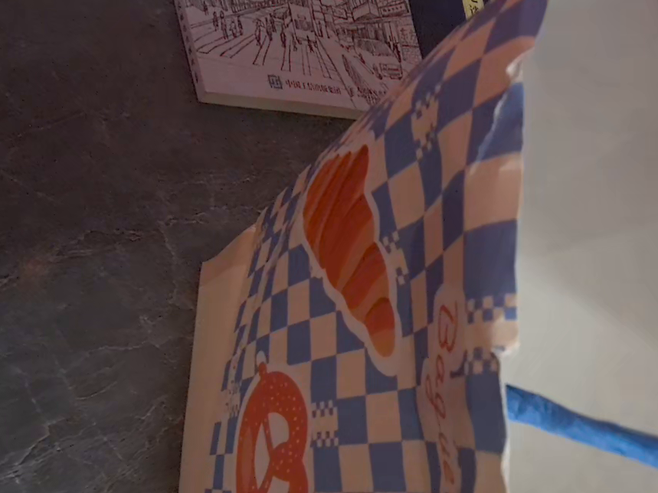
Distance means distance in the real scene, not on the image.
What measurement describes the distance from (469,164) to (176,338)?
256 mm

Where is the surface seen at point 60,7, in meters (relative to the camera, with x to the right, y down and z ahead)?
(-0.135, -0.116, 0.344)

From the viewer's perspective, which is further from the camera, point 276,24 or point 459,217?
point 276,24

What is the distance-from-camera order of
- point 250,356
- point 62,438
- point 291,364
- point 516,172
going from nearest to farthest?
1. point 516,172
2. point 291,364
3. point 250,356
4. point 62,438

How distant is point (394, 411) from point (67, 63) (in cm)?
29.0

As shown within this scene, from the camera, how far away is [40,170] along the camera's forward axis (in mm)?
314

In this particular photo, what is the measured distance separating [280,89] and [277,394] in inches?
10.18

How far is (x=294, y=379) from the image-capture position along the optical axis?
0.538ft

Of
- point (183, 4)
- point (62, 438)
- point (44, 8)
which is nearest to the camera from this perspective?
point (62, 438)

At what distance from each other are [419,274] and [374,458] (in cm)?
4.6

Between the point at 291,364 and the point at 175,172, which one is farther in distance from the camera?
the point at 175,172

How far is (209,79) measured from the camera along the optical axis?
0.36 meters

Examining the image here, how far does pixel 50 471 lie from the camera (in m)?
0.28

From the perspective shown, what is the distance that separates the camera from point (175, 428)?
303mm

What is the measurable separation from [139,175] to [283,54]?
131 mm

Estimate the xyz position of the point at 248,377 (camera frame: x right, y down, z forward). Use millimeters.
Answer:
(-27, 45, 196)

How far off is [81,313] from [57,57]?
5.12 inches

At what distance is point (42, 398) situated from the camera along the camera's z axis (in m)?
0.28

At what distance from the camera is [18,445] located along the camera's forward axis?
27.3 centimetres

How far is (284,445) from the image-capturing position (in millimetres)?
164

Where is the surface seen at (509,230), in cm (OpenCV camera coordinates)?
(3.1, -0.3, 8.4)

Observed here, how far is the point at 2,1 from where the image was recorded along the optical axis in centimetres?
33.1

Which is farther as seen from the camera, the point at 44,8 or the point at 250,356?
the point at 44,8
